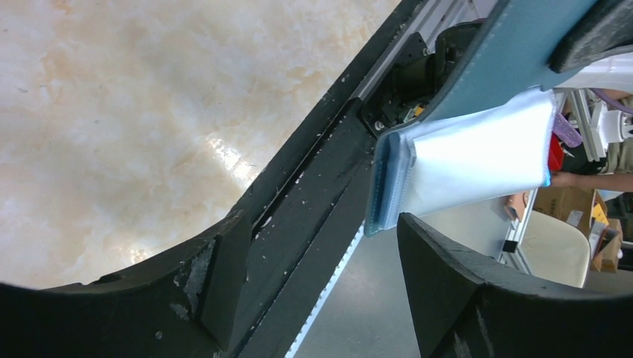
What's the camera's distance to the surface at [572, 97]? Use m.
1.081
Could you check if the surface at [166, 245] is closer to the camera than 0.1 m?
No
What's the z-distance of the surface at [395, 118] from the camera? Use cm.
46.8
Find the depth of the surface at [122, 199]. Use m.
0.263
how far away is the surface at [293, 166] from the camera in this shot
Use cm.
37.5
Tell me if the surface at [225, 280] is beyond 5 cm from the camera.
Yes
